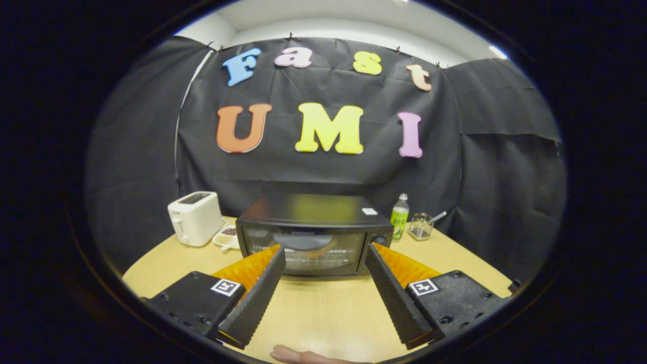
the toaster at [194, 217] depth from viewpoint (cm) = 38
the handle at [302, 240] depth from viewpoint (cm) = 29
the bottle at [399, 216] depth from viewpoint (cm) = 55
